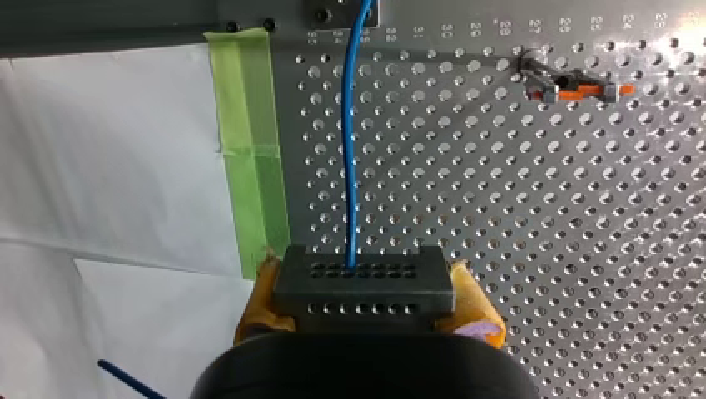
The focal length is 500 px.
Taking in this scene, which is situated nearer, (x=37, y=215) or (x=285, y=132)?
(x=285, y=132)

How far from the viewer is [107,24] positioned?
1.352 ft

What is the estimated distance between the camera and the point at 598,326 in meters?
0.418

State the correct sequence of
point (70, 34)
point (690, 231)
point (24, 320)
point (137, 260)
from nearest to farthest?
point (690, 231)
point (70, 34)
point (137, 260)
point (24, 320)

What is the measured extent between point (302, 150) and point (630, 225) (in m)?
0.263

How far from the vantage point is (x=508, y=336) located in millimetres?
436

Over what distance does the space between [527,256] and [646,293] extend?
99 mm

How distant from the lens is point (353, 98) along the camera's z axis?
390mm

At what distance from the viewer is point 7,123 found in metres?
0.463

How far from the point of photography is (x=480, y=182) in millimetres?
397

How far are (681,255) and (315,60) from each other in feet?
1.042

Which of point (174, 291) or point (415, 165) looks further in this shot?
point (174, 291)

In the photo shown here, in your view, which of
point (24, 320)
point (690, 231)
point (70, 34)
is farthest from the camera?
point (24, 320)

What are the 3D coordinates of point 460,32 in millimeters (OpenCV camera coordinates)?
(75, -130, 359)

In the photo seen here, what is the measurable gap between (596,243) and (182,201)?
352 mm

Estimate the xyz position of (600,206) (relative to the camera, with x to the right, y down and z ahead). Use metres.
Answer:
(0.186, -0.005, 0.383)

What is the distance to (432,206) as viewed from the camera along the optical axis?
41.2 cm

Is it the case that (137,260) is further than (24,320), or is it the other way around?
(24,320)

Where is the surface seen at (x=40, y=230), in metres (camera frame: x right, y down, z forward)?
(-0.318, 0.017, 0.509)

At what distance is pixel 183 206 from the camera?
453 mm

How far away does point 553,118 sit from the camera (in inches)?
14.67

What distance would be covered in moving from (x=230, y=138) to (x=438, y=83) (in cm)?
17.6

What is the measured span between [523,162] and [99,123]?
0.360 m
